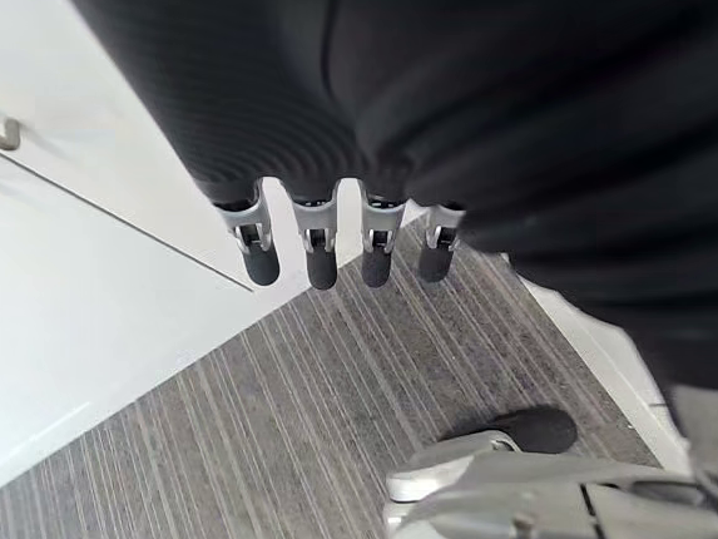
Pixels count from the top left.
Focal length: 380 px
Straight-line distance, point column 238, row 456 to the striped floor at column 206, row 469: 63 mm.
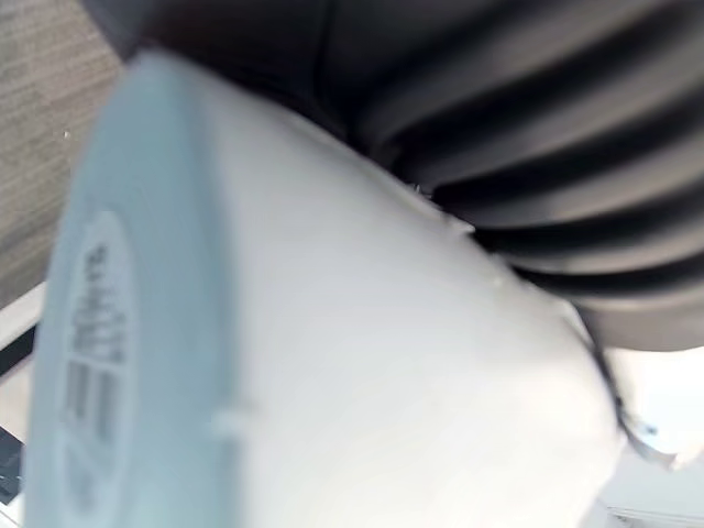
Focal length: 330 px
Straight-line distance, point column 160, row 338 to the cup at column 331, row 364: 26 mm.
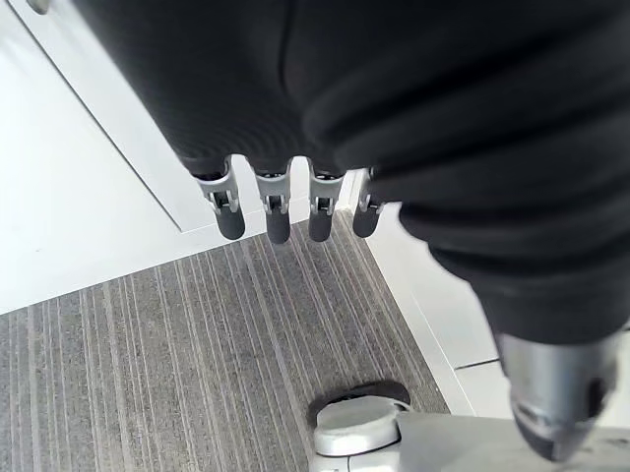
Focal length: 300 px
Straight-line distance, point column 405, row 59 to the white cabinet at column 80, row 197: 490 mm.
